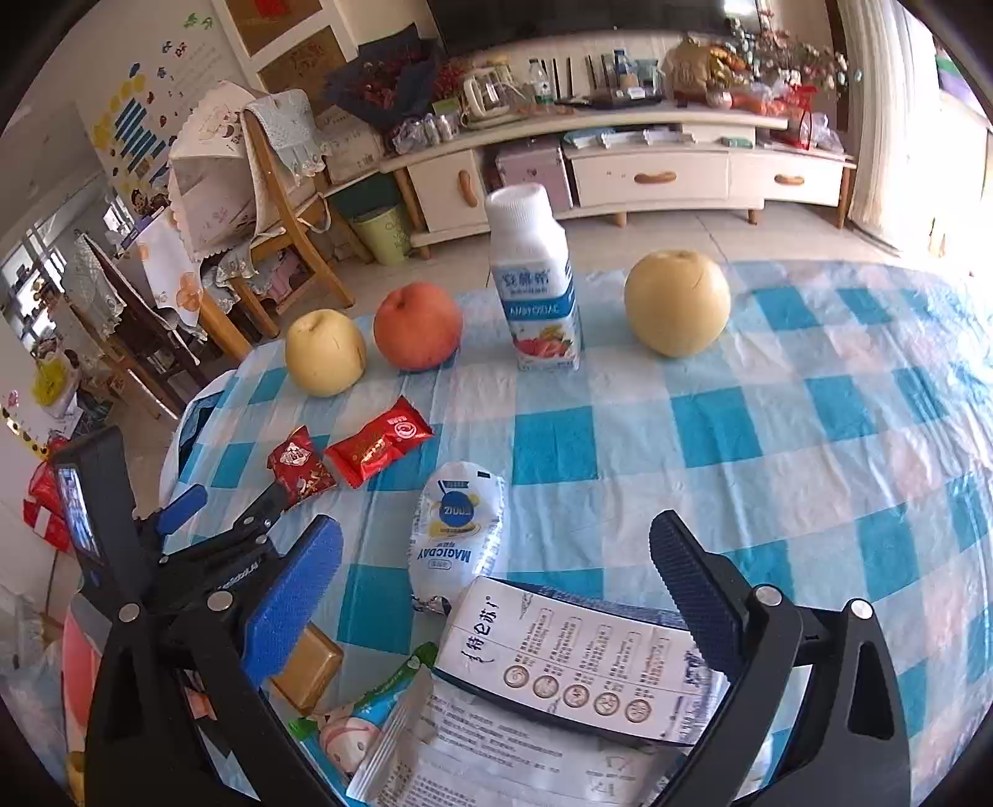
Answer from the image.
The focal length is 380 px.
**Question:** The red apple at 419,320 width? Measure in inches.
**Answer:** 2.9

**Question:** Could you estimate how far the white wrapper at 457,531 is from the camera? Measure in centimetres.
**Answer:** 21.4

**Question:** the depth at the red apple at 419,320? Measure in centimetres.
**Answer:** 29.1

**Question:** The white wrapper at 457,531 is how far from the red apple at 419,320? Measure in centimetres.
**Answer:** 16.5

